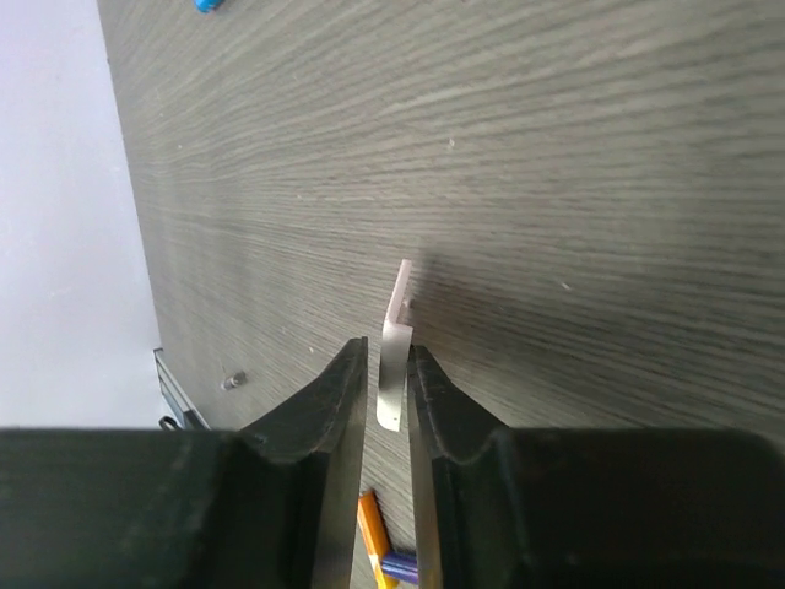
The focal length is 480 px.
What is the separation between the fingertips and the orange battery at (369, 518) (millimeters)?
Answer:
About 107 mm.
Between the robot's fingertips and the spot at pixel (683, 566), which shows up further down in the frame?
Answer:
The spot at pixel (683, 566).
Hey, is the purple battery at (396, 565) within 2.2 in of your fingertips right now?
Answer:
No.
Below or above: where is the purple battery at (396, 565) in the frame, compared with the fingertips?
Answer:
Below.
